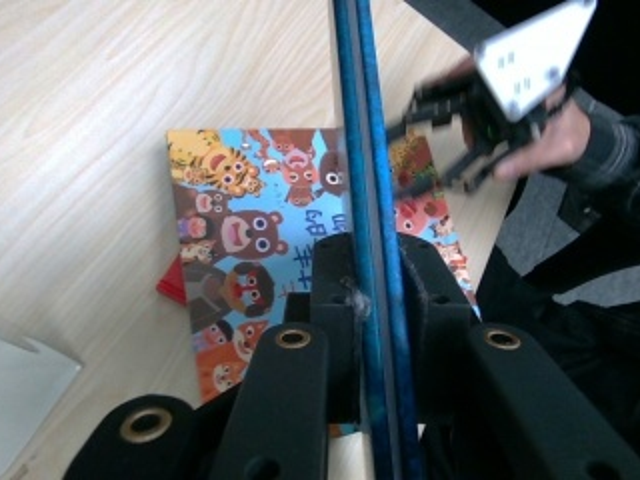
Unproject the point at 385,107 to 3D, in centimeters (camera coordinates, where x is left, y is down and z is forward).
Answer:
(-7.3, -14.8, 48.2)

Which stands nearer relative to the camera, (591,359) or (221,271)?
(221,271)

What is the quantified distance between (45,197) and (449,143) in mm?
401

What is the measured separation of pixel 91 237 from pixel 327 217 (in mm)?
192

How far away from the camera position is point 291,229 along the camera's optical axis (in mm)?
370

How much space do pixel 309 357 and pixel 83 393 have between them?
31.5cm

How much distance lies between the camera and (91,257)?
1.129ft

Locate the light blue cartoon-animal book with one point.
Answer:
[239,263]

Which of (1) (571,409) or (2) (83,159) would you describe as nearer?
(1) (571,409)

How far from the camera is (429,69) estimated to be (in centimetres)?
52.1

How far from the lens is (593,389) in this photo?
1.468 feet

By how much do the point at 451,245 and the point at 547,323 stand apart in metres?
0.187

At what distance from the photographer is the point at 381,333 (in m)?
0.079

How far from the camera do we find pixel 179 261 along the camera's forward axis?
0.355 metres

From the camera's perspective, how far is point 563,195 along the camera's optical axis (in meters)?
1.472

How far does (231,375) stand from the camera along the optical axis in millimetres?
319

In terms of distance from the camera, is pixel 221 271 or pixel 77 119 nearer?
pixel 221 271

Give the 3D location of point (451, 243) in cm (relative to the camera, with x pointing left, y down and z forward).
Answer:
(-12.7, 0.3, 41.8)
